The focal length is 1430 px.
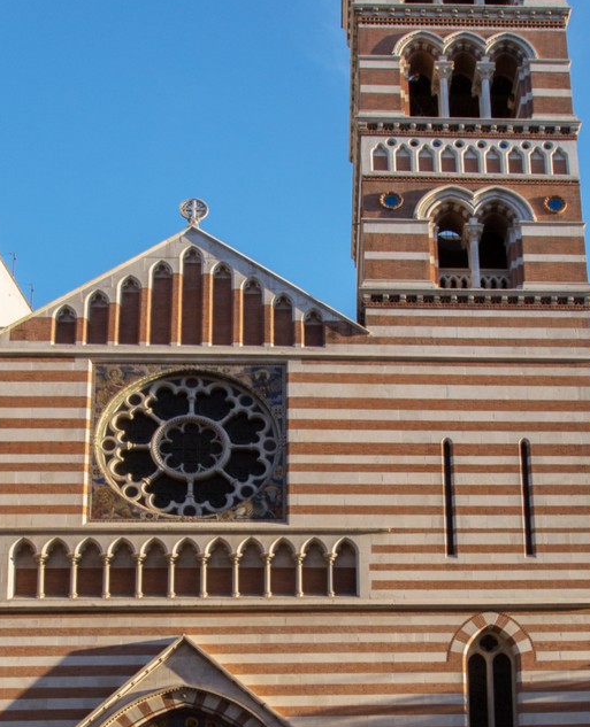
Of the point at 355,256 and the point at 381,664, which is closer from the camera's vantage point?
the point at 381,664

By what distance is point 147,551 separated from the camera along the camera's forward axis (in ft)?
100

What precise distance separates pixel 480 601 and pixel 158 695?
7250 millimetres

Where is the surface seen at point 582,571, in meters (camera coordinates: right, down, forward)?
(6.25, 4.53, 31.36)

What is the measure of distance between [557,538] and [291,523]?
5861 millimetres

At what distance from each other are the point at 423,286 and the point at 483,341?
6.22ft

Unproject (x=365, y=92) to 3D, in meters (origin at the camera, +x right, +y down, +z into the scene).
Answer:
(1.73, -6.72, 35.72)

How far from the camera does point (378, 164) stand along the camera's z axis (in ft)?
115

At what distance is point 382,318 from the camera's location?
33235 millimetres

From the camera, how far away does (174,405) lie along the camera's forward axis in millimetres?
32359

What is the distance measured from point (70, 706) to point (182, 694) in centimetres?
246

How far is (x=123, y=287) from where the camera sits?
108 feet

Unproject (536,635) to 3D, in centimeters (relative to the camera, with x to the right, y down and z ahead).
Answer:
(517, 584, 3082)

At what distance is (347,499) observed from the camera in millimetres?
31386

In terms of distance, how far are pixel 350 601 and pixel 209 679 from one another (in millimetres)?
3528

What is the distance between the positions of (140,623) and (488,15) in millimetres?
17848

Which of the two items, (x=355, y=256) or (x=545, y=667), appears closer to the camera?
(x=545, y=667)

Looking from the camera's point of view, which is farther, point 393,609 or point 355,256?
point 355,256

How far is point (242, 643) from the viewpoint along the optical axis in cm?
3019

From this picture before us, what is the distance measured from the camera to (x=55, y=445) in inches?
1230

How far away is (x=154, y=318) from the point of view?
32.7 m
